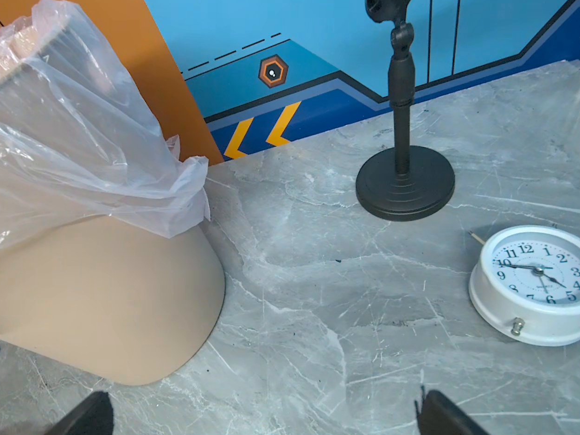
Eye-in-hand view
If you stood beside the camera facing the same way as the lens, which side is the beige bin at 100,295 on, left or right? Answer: left
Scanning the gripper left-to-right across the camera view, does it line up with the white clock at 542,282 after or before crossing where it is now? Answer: after
